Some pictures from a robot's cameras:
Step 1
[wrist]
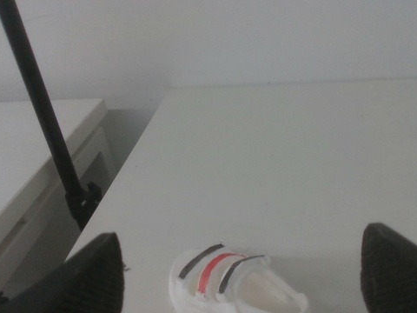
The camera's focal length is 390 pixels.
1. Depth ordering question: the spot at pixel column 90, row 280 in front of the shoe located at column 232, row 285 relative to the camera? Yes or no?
yes
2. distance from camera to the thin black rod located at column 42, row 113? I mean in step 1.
0.441 meters
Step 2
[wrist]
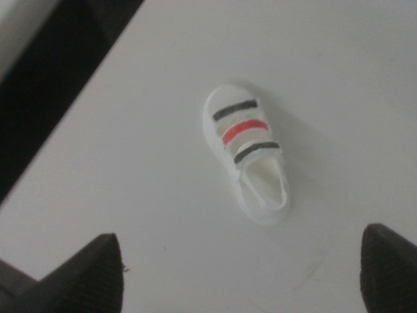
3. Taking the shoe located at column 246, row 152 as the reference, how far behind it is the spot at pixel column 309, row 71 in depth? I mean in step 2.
0.065 meters
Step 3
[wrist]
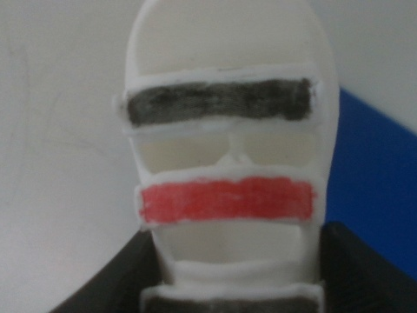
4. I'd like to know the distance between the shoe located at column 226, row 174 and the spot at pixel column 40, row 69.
0.122 meters
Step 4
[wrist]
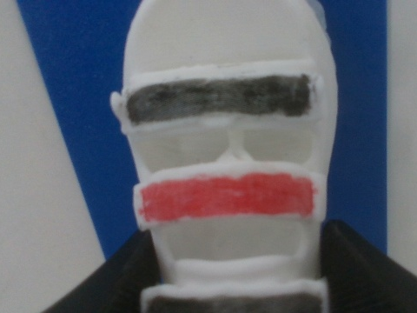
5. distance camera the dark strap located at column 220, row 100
0.076 meters
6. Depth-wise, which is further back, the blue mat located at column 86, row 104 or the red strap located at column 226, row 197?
the blue mat
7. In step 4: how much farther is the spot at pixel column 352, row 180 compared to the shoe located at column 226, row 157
0.073 meters
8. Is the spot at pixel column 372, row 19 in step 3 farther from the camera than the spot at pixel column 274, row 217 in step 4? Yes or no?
yes
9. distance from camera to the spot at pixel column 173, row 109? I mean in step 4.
0.078 meters
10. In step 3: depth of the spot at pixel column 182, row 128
0.081 meters
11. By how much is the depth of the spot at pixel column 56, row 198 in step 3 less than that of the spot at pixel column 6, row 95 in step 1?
0.523 meters
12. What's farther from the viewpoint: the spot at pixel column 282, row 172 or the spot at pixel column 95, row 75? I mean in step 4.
the spot at pixel column 95, row 75
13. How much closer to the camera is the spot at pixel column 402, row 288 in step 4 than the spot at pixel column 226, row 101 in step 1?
0.529 meters
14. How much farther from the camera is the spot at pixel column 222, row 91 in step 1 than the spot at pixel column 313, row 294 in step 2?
0.294 meters
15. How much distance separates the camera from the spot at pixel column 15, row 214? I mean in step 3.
0.189 meters
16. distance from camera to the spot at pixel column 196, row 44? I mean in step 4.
0.080 meters
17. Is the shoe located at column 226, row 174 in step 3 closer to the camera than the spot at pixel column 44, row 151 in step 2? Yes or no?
yes
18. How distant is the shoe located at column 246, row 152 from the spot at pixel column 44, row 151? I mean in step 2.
0.178 meters
